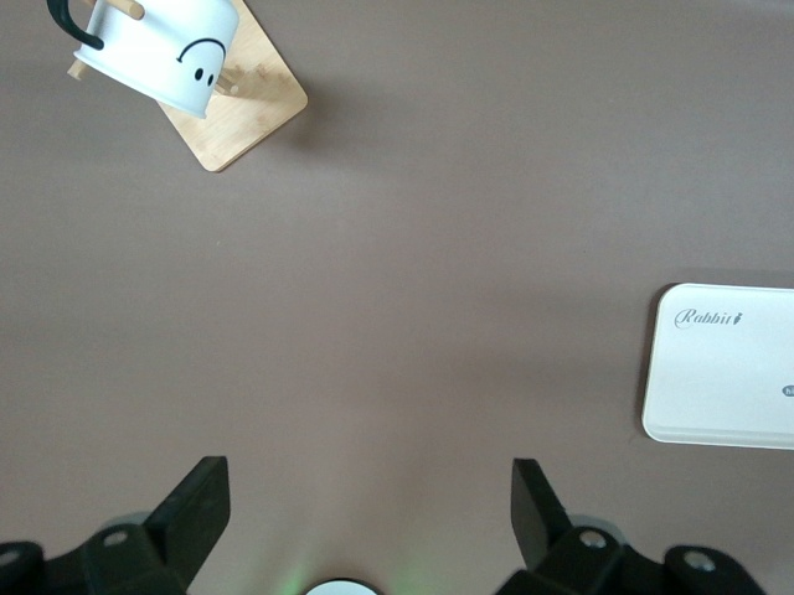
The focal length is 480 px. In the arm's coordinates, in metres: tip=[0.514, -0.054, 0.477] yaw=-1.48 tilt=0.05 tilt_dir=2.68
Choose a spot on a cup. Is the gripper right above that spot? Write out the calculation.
Cup: at (166, 55)
Where the gripper would land: (403, 302)
Offset right in the picture ≈ -0.149 m
Offset up in the picture ≈ 0.209 m
Picture right, in the arm's axes = (cos(yaw), sin(yaw)) = (cos(-1.48), sin(-1.48)) = (0.091, -0.996)
Picture up, in the arm's axes = (-sin(yaw), cos(yaw)) = (0.996, 0.091)
Move = offset right × picture right + offset up × picture up = -0.149 × (0.091, -0.996) + 0.209 × (0.996, 0.091) = (0.195, 0.167) m
Target = tip + move = (0.514, -0.054) + (0.195, 0.167) = (0.709, 0.113) m
Length of the move = √(0.195² + 0.167²) = 0.257 m
Lined up (within 0.02 m)? 0.257 ≥ 0.02, so no
